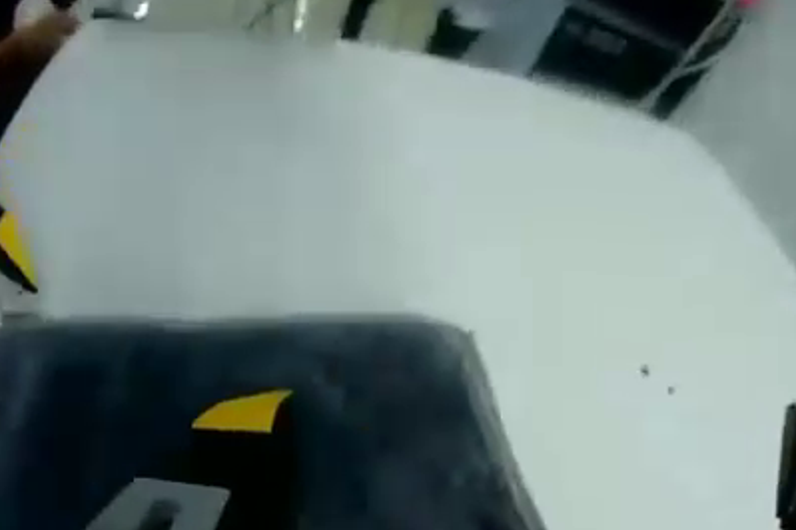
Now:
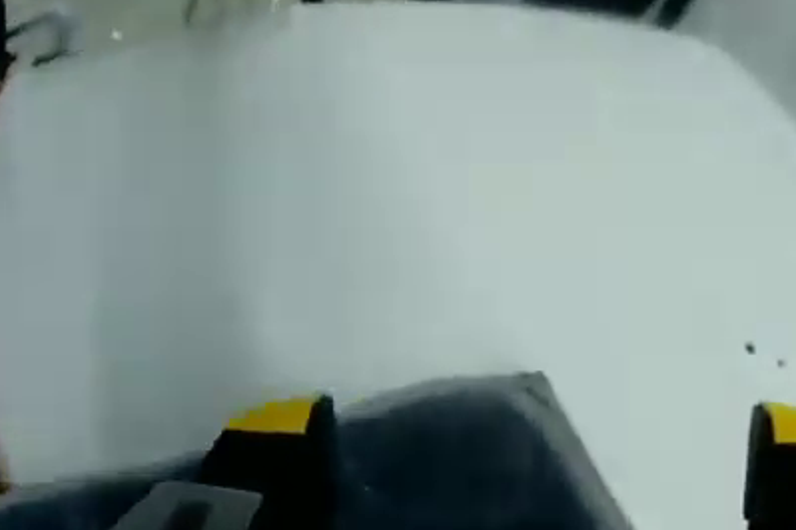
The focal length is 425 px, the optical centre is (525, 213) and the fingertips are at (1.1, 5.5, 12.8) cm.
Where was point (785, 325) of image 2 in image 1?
[693, 364]
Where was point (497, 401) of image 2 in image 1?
[430, 332]
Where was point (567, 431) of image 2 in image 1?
[480, 368]
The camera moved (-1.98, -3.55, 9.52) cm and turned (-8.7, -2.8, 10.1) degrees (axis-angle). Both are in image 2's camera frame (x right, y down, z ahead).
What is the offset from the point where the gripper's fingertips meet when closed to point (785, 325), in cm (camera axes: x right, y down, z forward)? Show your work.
In image 1: (693, 364)
Lens distortion: too large to triangulate
Estimated depth ≈ 29.7 cm
Right of the camera ≈ 21.5 cm
Down from the camera ≈ 9.3 cm
From the fingertips = (right, down, depth) - fingertips = (21.5, 9.3, 29.7) - (1.1, 5.5, 12.8) = (20.4, 3.8, 16.9) cm
If I closed now, would that point be between the fingertips? no
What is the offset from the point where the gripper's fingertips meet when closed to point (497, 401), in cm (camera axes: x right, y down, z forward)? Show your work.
In image 1: (430, 332)
Lens distortion: small
Corrected for the turn = (430, 332) rotated by (8.7, 2.8, -10.1) degrees = (470, 277)
Shift in y = 277 - 401 = -124 px
Pixels from centre = 277 - 213 = 64 px
Depth = (focal length · move down - pixels from centre · move ahead) / shift = (425 · (-3.55) - 64 · 9.52) / (-124) = (-1508.75 - 609.28) / (-124) = -2118.03 / (-124) = 17.1 cm
Right of the camera ≈ -1.2 cm
Down from the camera ≈ 8.1 cm
From the fingertips = (right, down, depth) - fingertips = (-1.2, 8.1, 17.1) - (1.1, 5.5, 12.8) = (-2.3, 2.6, 4.3) cm
If I closed now, would that point be between the fingertips? no
